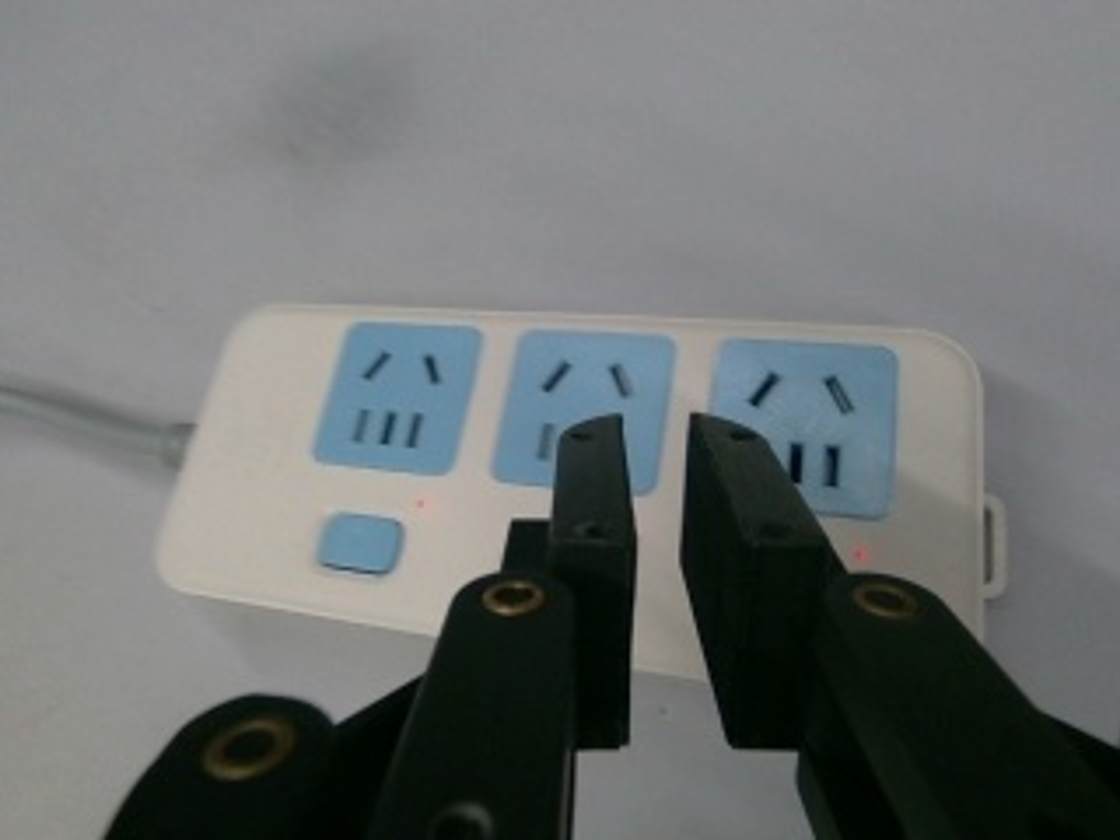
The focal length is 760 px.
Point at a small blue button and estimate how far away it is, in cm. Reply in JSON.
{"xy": [362, 540], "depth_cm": 15.4}
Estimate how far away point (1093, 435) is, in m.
0.155
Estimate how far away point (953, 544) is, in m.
0.129
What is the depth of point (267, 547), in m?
0.159
